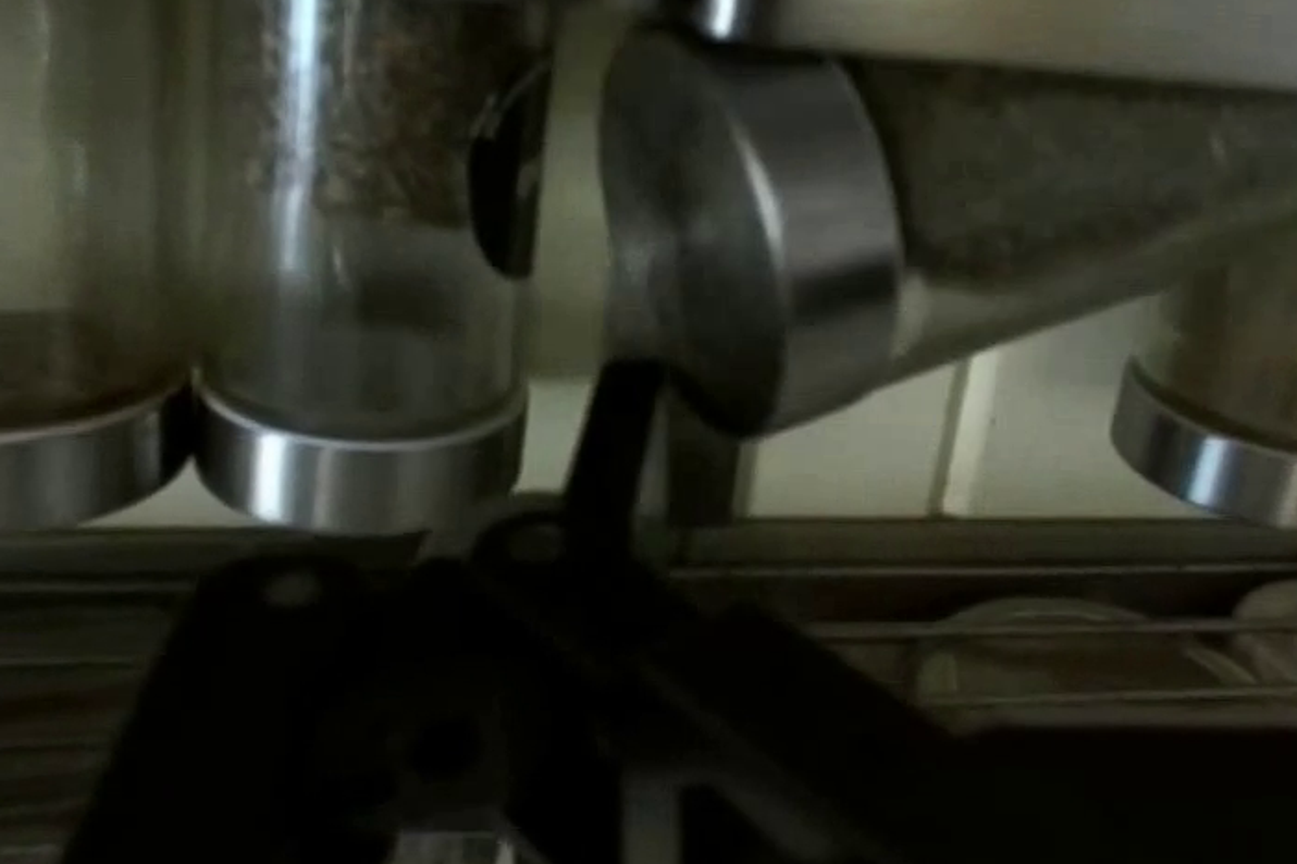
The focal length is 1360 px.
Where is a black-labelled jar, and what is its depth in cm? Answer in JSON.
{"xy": [376, 87], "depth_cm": 16.0}
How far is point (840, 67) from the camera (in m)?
0.14
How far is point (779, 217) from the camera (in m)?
0.13
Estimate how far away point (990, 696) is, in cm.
21.3
